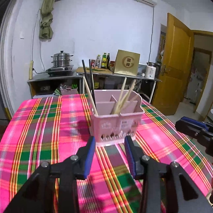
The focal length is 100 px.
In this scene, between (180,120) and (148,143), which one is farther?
(148,143)

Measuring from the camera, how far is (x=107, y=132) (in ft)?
0.892

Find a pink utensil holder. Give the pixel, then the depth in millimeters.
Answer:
[118,124], 266 millimeters

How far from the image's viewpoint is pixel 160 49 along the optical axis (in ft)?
4.849

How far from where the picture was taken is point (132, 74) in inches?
48.82

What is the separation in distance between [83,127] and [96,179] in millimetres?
194

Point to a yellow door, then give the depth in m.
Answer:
(174, 82), 1.482 m

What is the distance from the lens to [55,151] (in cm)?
24.4

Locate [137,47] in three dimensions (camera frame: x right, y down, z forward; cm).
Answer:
(52.1, -102.4, 145.8)

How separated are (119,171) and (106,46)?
1.623 meters

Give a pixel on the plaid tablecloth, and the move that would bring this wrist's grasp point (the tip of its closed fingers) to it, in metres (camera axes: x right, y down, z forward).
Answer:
(45, 131), offset (-0.223, 0.043, 0.177)

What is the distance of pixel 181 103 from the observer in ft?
8.707

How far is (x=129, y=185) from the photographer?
18.1 cm

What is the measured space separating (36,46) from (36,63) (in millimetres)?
249

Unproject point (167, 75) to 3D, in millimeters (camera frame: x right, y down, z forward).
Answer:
(981, -528, 1372)

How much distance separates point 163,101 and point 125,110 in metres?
1.647

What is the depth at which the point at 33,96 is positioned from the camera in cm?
110.6

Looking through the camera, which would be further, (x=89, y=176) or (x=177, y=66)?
(x=177, y=66)

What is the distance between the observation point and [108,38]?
4.367 ft

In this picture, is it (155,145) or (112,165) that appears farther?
(155,145)
